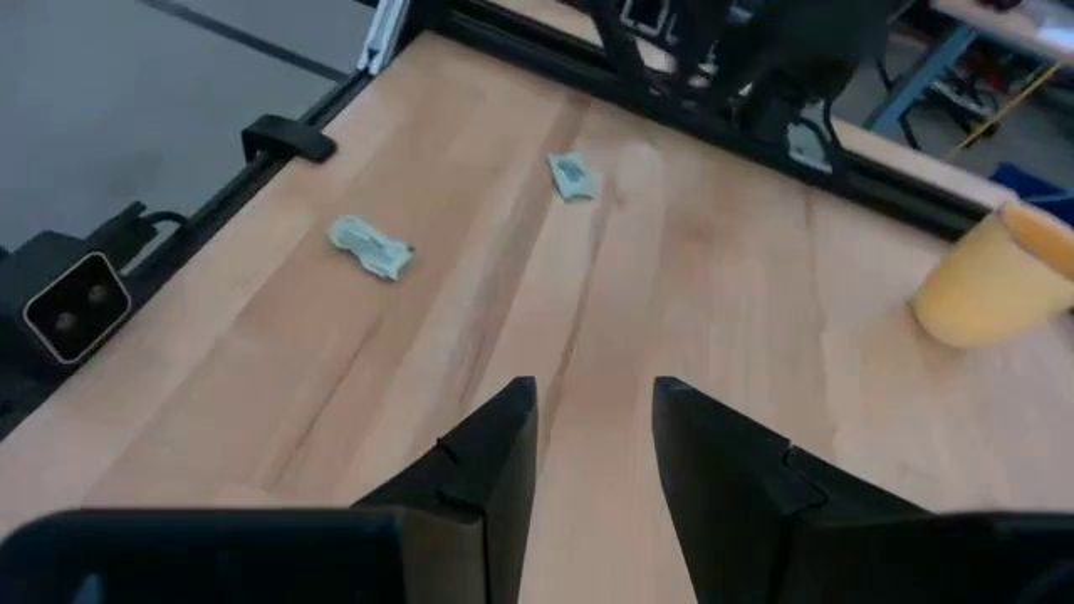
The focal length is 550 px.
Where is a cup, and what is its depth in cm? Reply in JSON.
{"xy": [997, 287], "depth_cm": 40.8}
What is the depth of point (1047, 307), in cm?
40.1
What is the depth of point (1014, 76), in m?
3.211
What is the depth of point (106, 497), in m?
0.243
